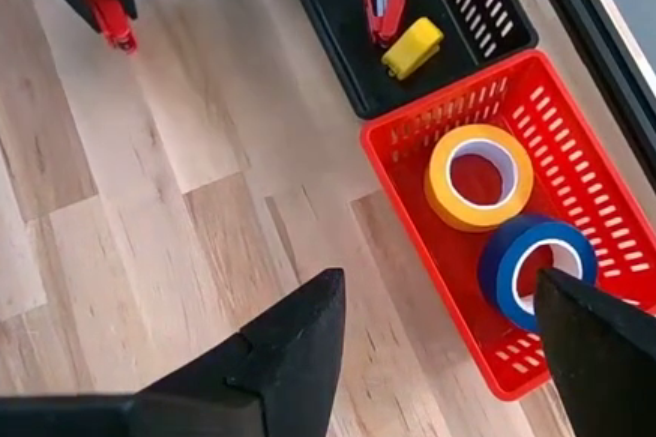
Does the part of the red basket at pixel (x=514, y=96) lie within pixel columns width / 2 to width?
Yes.
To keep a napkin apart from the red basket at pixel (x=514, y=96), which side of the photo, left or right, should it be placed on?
Left.
